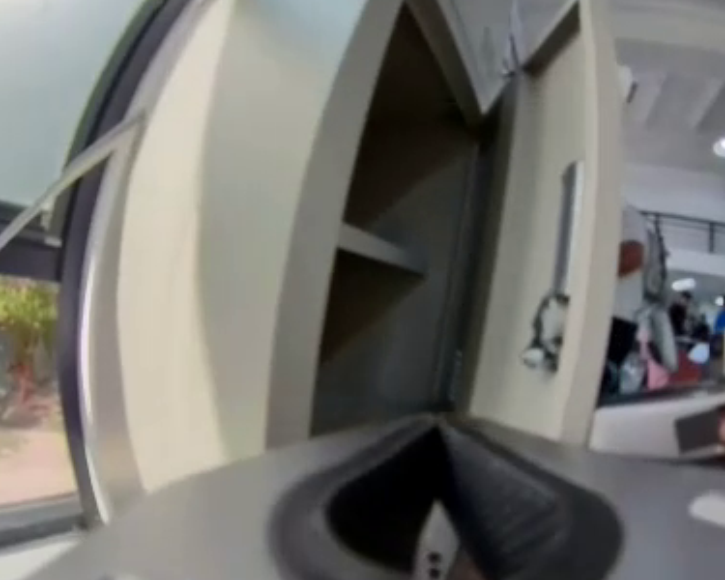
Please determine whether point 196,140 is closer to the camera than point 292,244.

no

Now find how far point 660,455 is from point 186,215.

About 12.2in apart.

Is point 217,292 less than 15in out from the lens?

yes

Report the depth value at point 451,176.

Around 14.9in.

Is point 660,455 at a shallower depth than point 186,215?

yes

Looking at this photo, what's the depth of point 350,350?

18.0in.

